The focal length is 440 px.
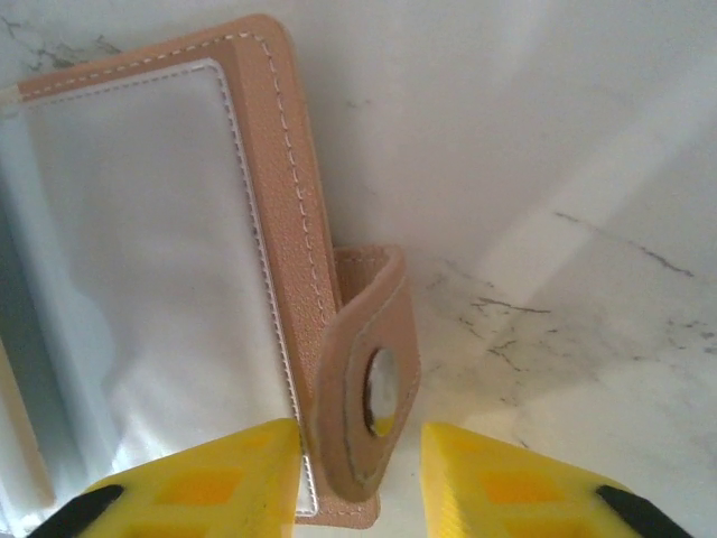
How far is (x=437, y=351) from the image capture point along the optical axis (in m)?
0.091

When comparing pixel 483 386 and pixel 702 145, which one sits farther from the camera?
pixel 483 386

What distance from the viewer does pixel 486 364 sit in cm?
8.9

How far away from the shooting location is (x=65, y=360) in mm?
98

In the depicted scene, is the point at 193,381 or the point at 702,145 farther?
the point at 193,381

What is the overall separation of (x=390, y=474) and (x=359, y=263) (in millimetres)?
51

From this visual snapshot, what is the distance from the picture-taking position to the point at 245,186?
7.7cm

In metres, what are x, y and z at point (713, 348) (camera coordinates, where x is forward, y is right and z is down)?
(0.078, 0.063, 0.013)

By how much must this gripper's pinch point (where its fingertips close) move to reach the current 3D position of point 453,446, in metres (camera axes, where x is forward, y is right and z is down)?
(-0.016, 0.016, -0.006)

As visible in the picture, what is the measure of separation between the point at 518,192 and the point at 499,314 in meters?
0.024

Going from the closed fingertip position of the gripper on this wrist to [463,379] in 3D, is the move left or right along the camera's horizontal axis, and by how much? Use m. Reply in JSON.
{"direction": "right", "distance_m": 0.021}

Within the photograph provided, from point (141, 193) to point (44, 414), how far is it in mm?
59

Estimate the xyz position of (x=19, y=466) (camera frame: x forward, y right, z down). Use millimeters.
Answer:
(101, -78, 45)

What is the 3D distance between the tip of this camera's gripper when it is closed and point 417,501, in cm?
2.4

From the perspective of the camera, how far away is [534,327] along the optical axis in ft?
0.277

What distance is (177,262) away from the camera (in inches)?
3.35

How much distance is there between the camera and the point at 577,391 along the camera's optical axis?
0.282 ft

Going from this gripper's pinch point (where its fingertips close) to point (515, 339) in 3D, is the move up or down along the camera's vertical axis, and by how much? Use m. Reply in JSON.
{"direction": "up", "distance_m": 0.023}

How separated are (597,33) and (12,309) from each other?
4.87 inches

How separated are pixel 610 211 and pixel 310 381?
2.46 inches

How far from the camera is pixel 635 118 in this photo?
0.232ft

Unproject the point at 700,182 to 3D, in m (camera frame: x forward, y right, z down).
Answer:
(0.071, 0.056, -0.015)

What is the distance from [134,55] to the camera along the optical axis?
77 mm

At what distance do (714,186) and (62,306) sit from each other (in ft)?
0.412

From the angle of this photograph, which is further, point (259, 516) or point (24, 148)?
point (24, 148)
